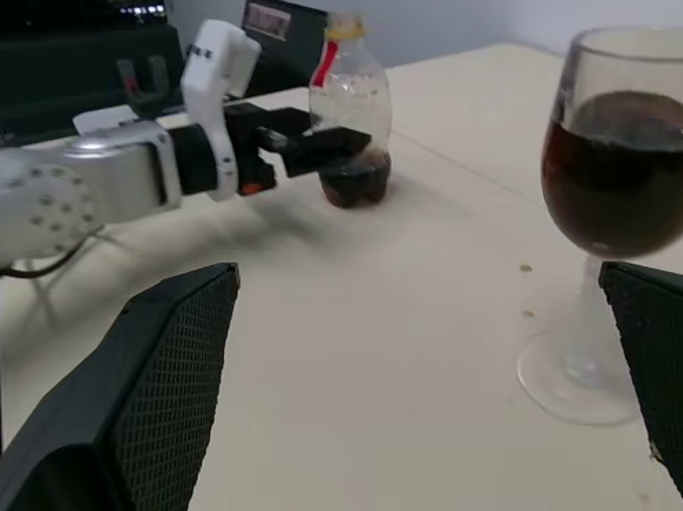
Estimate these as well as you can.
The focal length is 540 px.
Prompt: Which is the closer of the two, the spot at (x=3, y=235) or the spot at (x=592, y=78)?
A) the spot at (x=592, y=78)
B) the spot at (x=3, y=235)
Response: A) the spot at (x=592, y=78)

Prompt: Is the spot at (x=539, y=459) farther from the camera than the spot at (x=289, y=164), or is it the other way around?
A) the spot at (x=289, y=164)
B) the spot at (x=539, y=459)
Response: A) the spot at (x=289, y=164)

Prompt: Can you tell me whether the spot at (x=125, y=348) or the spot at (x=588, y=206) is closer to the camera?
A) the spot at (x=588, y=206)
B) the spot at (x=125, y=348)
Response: B) the spot at (x=125, y=348)

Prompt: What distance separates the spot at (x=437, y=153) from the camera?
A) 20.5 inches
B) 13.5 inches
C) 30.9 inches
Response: A) 20.5 inches

